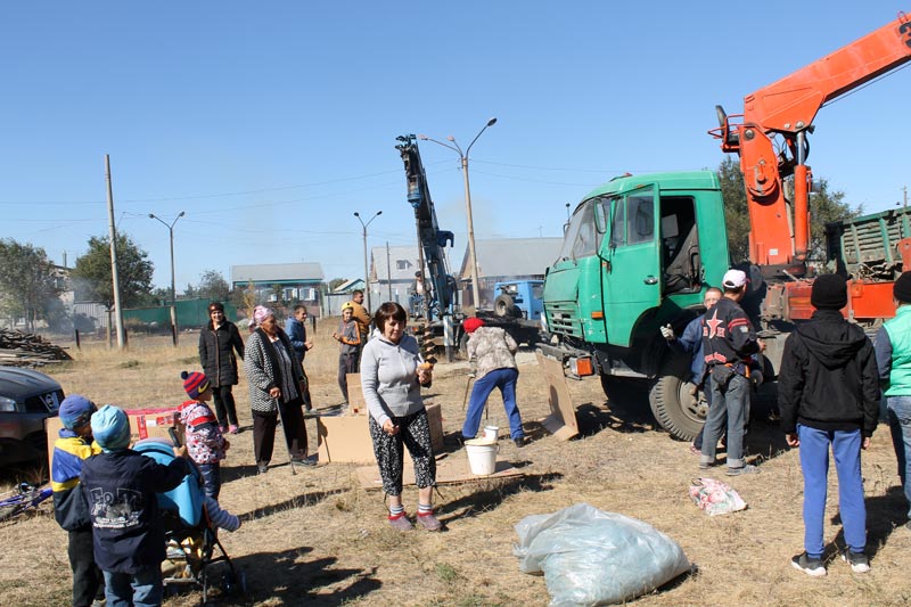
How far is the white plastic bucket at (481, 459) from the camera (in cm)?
582.4
